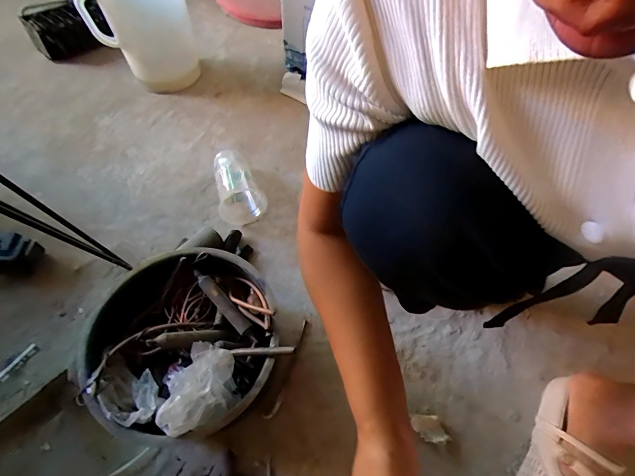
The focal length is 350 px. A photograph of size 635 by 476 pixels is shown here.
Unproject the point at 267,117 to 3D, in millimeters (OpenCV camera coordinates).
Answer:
(-117, -285, 839)

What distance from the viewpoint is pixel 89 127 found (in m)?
0.815

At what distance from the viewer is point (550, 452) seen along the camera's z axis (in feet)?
1.444

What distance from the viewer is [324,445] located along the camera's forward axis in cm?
49.8

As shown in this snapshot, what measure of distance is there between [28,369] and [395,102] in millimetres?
623

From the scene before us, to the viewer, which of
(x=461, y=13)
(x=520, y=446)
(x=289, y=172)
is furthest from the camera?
(x=289, y=172)

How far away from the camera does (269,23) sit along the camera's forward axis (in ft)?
3.562

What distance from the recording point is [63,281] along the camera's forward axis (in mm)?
604

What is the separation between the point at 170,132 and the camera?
0.791 m

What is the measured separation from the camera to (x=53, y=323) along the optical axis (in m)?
0.567

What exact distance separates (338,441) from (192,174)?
21.99 inches

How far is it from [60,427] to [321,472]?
37.0cm

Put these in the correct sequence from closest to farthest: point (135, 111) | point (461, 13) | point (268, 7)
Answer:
point (461, 13)
point (135, 111)
point (268, 7)

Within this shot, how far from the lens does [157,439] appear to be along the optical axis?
37.4 cm

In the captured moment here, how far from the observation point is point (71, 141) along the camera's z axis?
2.516 ft

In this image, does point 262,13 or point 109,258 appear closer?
point 109,258

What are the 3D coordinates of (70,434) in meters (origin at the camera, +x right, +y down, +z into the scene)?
(-0.348, 0.277, 0.499)

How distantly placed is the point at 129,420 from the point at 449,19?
455mm

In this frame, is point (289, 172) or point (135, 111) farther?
point (135, 111)

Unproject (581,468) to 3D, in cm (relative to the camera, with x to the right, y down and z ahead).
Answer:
(30.5, 26.6, 40.8)

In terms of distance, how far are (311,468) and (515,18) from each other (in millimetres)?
531

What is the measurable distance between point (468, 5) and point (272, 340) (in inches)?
14.63

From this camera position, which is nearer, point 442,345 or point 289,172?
point 442,345
